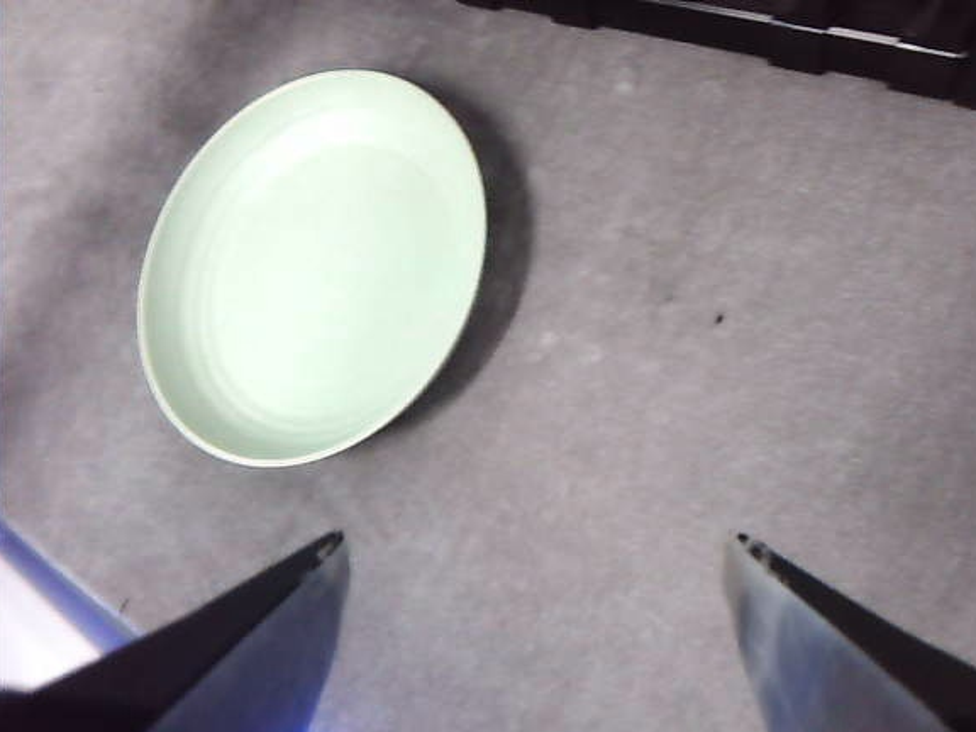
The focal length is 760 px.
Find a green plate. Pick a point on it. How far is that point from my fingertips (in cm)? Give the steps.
Where the fingertips would meet: at (549, 551), depth ≈ 13.4 cm
Green plate: at (309, 261), depth ≈ 39.5 cm
Forward = object depth - fingertip depth = 39.5 - 13.4 = 26.1 cm
Right of the fingertips ≈ -12.4 cm
Down from the fingertips ≈ -9.9 cm
Straight-line distance = √(forward² + right² + down²) = √(26.1² + (-12.4)² + (-9.9)²) = 30.5 cm
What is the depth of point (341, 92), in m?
0.387
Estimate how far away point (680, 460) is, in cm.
30.8
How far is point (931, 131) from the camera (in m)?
0.298
